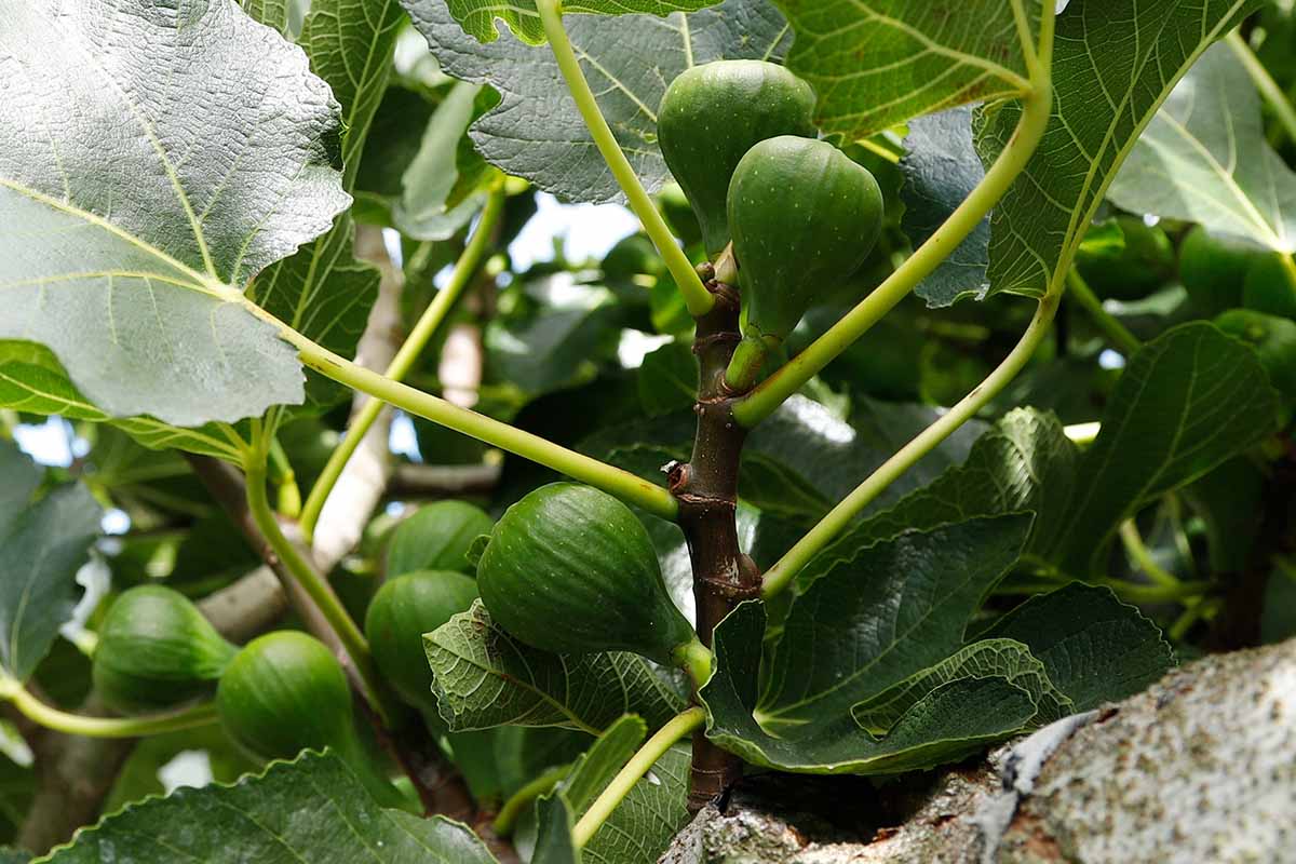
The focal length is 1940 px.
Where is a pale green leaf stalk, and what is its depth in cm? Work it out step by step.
Position in the image: (477, 426)
Edge pixels: (244, 305), (675, 511)
Apparent size = √((675 - 244)² + (511 - 305)²) = 478 px
Actual size ≈ 10.3 cm
Depth = focal length × actual size / apparent size = 1940 × 10.3 / 478 = 41.8 cm
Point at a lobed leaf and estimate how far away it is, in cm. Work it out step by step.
Position in the image: (838, 734)
Edge pixels: (701, 696), (1025, 727)
Apparent size = √((1025 - 701)² + (727 - 696)²) = 325 px
Actual size ≈ 6.6 cm
Depth = focal length × actual size / apparent size = 1940 × 6.6 / 325 = 39.4 cm
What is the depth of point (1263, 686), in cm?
33.2
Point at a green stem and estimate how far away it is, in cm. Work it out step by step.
Position in the image: (925, 252)
Edge pixels: (750, 427), (1052, 18)
Apparent size = √((1052 - 750)² + (427 - 18)²) = 508 px
Actual size ≈ 10.4 cm
Depth = focal length × actual size / apparent size = 1940 × 10.4 / 508 = 39.7 cm
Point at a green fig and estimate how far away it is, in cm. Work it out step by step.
Position in the image: (796, 234)
Edge pixels: (744, 385), (824, 142)
Apparent size = √((824 - 744)² + (385 - 142)²) = 256 px
Actual size ≈ 5.3 cm
Depth = focal length × actual size / apparent size = 1940 × 5.3 / 256 = 40.2 cm
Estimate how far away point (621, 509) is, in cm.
41.8
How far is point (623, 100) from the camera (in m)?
0.496
